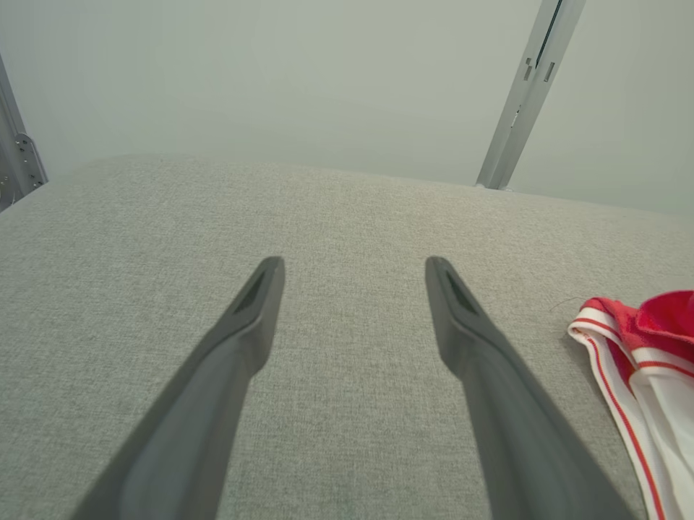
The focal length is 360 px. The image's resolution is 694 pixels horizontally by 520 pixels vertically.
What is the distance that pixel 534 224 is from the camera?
1.241 ft

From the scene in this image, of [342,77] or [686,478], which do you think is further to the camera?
[342,77]

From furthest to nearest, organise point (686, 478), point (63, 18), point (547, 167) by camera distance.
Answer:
1. point (547, 167)
2. point (63, 18)
3. point (686, 478)

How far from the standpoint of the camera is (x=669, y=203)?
0.814 meters

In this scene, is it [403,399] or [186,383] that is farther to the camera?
[403,399]

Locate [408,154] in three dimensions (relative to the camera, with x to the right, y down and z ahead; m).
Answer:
(0.133, -0.227, 0.750)

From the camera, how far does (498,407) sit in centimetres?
6.6

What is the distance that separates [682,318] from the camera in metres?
0.210

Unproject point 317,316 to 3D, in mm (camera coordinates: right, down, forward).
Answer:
(-19, 38, 237)

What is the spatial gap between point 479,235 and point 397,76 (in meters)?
0.451

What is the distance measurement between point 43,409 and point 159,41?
2.206 ft

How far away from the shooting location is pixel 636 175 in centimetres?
77.3

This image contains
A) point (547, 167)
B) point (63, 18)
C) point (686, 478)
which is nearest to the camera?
point (686, 478)

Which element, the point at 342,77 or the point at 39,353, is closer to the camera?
the point at 39,353

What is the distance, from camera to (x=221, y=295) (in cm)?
24.1

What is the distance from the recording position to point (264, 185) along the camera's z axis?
0.380m

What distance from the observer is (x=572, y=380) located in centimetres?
22.2

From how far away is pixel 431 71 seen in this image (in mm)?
649

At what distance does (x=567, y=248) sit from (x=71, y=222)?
1.504 feet

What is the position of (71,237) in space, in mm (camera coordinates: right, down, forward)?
(-223, -18, 277)

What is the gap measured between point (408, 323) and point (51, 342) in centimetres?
21.9

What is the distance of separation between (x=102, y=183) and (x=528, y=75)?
725 millimetres

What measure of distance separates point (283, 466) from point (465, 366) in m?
0.129
